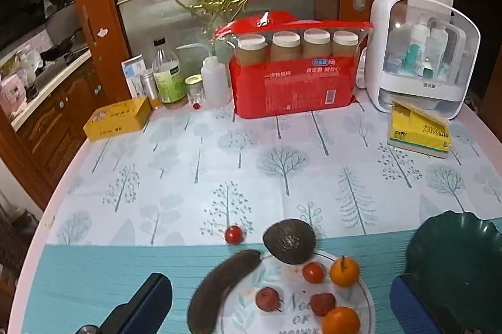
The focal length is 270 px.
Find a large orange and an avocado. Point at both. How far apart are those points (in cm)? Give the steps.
Large orange: at (340, 323), depth ≈ 27.3 cm
Avocado: at (290, 240), depth ≈ 33.2 cm
Gap in the image plane ≈ 10.4 cm
Depth gap = 33.2 - 27.3 = 5.9 cm
Distance = √(gap in the image plane² + depth gap²) = √(10.4² + 5.9²) = 12.0 cm
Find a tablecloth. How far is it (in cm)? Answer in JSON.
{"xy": [83, 281], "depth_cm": 34.5}
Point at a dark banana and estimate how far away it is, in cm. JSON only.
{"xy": [220, 290], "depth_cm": 31.9}
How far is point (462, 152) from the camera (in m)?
0.50
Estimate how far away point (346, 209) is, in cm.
42.1
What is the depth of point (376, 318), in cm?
30.7
